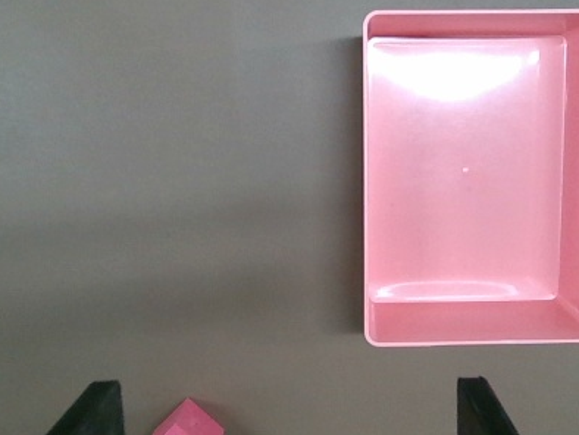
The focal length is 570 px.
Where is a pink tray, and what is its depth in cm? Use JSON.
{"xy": [493, 105], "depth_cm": 62.9}
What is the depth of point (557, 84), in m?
0.626
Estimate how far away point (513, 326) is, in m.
0.591
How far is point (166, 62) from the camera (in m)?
0.626
